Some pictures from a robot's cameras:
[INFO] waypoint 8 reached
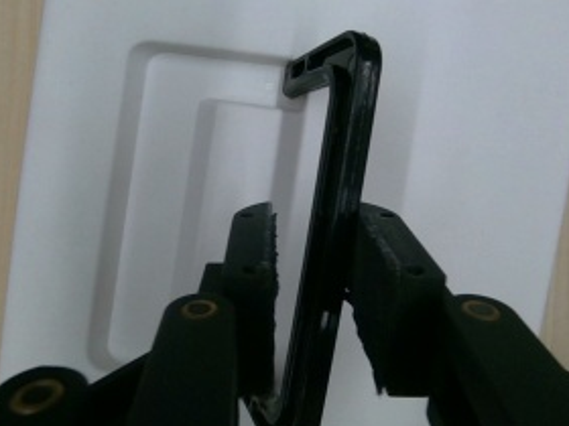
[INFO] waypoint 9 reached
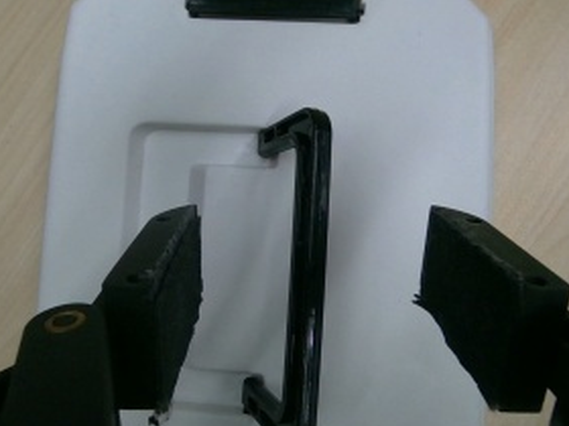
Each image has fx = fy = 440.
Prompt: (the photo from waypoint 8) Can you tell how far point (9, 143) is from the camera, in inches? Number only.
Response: 11.8

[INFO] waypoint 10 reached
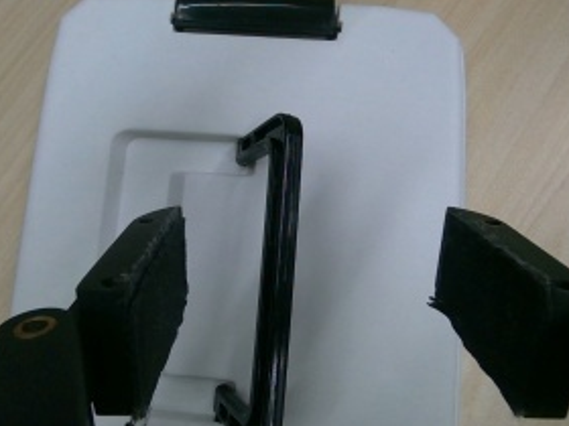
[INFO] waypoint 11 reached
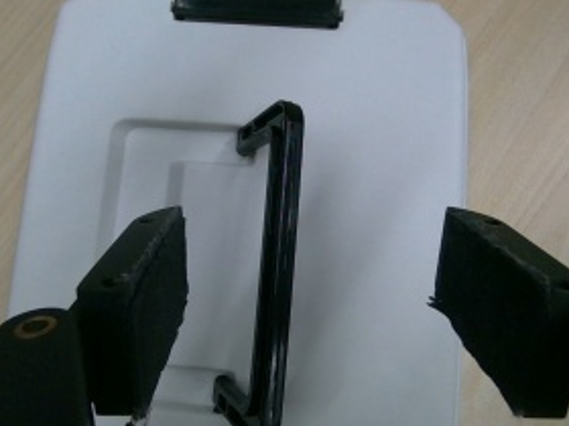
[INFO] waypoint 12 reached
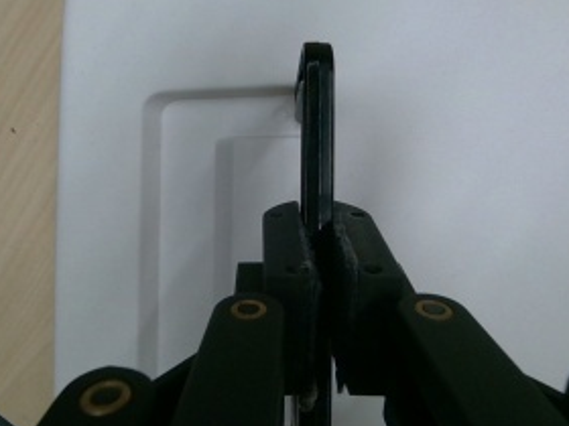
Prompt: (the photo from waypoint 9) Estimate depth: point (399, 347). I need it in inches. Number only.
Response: 6.7

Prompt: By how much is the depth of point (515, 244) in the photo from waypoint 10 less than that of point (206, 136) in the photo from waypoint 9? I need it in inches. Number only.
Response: 3.7

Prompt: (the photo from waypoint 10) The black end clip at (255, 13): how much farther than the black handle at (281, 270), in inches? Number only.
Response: 2.0

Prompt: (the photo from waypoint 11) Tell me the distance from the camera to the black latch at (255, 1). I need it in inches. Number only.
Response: 7.0

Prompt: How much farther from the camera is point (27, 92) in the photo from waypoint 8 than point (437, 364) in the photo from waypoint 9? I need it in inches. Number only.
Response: 5.0

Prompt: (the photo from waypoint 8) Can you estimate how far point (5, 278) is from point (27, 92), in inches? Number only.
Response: 5.2

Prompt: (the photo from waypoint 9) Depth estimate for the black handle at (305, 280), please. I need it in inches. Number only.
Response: 5.0

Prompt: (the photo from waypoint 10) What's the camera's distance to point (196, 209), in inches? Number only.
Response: 7.0

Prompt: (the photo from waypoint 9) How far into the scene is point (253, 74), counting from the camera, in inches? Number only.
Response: 6.9

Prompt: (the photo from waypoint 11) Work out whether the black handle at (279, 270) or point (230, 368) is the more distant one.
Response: point (230, 368)

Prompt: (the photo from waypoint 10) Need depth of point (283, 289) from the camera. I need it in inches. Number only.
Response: 5.1

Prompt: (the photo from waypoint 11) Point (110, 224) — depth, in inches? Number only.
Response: 6.9

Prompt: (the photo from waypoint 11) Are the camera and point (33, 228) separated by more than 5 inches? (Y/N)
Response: Y

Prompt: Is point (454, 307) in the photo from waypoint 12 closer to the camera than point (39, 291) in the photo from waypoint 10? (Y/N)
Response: Y

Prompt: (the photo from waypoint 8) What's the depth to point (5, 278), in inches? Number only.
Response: 12.0

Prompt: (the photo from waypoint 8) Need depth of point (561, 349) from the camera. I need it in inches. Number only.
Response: 10.7

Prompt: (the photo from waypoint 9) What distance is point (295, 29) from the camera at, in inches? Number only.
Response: 6.9

